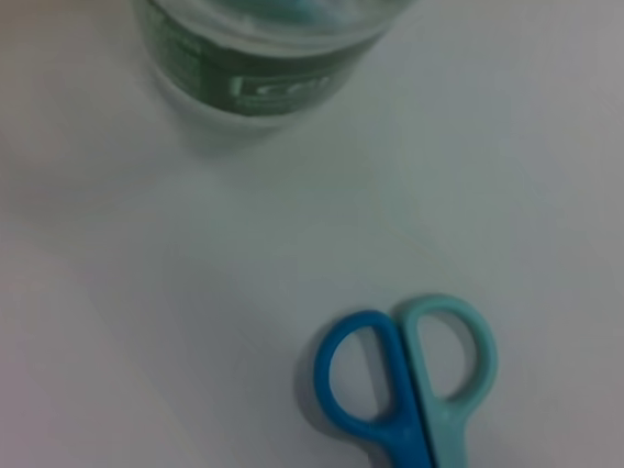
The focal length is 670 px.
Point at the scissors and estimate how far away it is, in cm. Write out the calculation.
Location: (420, 434)
Edges: (313, 381), (492, 381)
Span in the image = 492 - 313 = 179 px
Real span ≈ 5.2 cm
Distance from the camera = focal length * real span / span in the image = 670 * 5.2 / 179 = 19.5 cm
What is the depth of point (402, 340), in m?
0.193
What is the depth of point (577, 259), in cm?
20.2
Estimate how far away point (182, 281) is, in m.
0.188
